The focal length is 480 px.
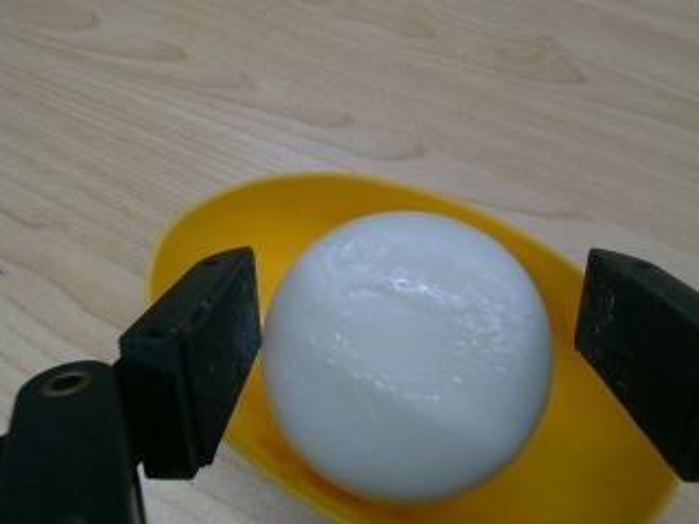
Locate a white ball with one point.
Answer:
[407,352]

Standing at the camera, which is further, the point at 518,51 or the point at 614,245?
the point at 518,51

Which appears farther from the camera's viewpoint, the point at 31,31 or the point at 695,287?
the point at 31,31

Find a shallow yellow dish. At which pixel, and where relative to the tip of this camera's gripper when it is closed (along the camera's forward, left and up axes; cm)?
[245, 223], offset (1.6, 4.3, 1.7)

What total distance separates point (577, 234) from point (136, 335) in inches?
6.10

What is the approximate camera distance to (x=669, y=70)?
0.634 ft

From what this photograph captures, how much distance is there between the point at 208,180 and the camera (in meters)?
0.192

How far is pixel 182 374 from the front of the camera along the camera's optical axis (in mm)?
68

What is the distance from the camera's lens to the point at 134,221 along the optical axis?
188 millimetres

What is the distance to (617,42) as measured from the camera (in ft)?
0.658

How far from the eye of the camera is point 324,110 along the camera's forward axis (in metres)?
0.200

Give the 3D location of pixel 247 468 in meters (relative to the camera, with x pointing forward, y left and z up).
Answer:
(0.152, 0.032, -0.065)

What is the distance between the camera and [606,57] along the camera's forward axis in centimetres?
19.8

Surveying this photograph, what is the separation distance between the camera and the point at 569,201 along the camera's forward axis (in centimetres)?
17.5

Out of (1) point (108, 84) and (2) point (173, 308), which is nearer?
(2) point (173, 308)

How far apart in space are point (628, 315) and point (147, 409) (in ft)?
0.256

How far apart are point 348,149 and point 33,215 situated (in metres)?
0.126

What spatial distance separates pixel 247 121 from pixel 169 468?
0.159 meters

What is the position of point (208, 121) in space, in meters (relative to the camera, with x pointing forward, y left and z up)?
(0.202, 0.058, 0.059)
